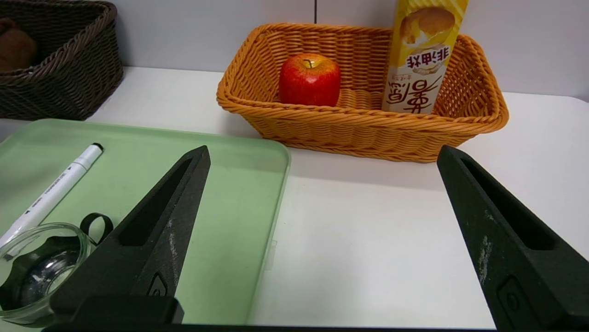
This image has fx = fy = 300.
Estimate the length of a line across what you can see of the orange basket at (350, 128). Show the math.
Real span ≈ 17.7 cm
Opposite edges: (358, 156), (368, 27)
Apparent span = √((368 − 358)² + (156 − 27)²) = 129 px
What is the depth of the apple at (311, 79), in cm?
36.9
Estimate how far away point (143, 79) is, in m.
0.514
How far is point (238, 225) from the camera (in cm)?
31.8
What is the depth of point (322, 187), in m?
0.355
